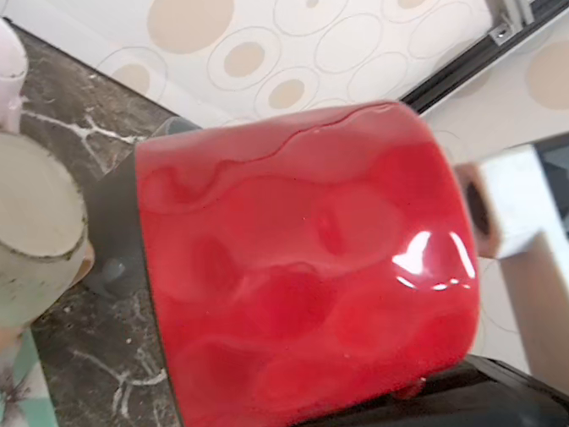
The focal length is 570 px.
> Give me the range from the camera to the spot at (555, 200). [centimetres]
18.1 centimetres
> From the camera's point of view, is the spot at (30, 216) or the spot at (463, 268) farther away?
The spot at (30, 216)
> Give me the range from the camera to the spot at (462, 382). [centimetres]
19.5 centimetres
